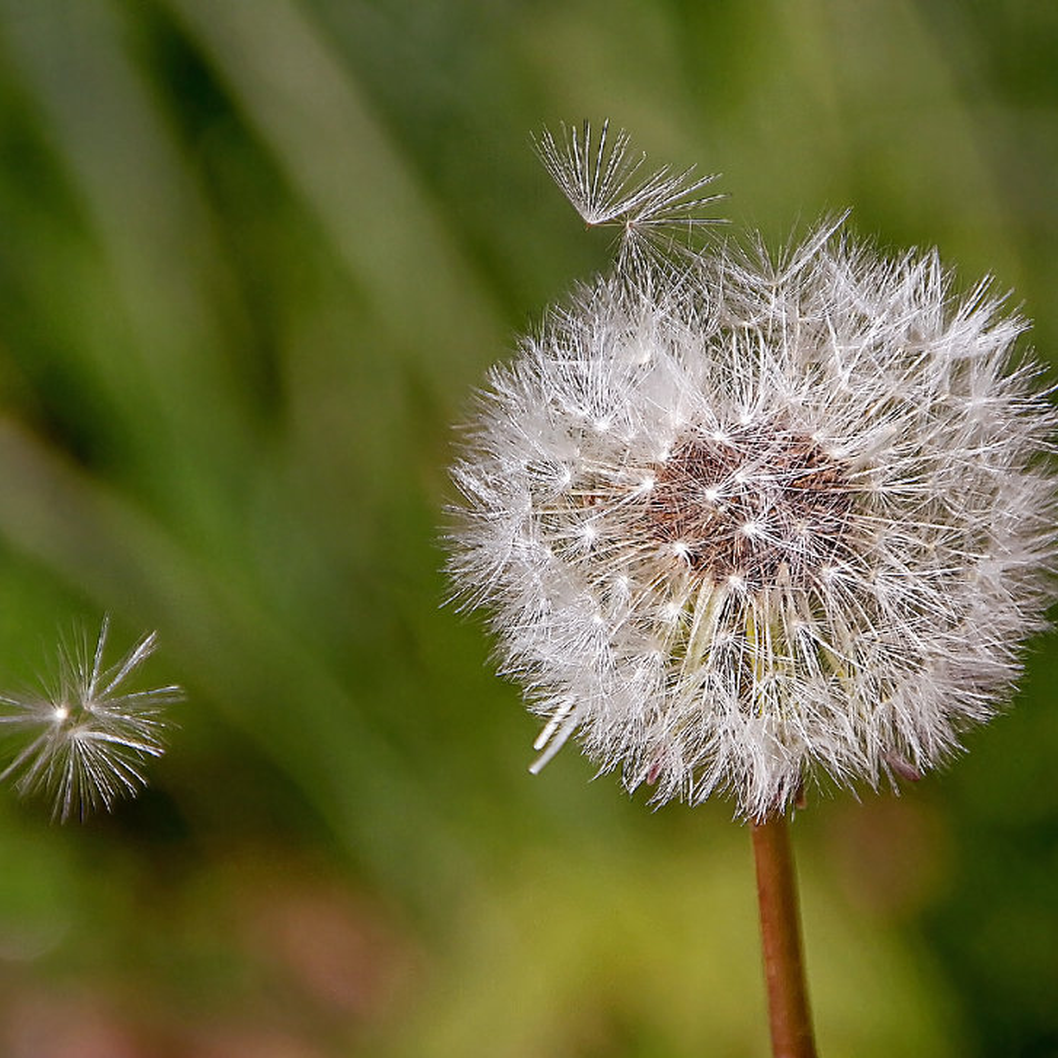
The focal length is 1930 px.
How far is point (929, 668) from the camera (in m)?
0.123
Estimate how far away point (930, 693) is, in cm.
12.3
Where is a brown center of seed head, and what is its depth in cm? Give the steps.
Pixel: (751, 507)
Edges: (648, 496), (853, 515)
Size in the image = √((853 − 648)² + (515 − 496)²) = 206 px
Real size ≈ 1.3 cm
Distance from the camera = focal length × real size ÷ size in the image = 1930 × 1.3 ÷ 206 = 12.2 cm
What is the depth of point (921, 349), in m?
0.132
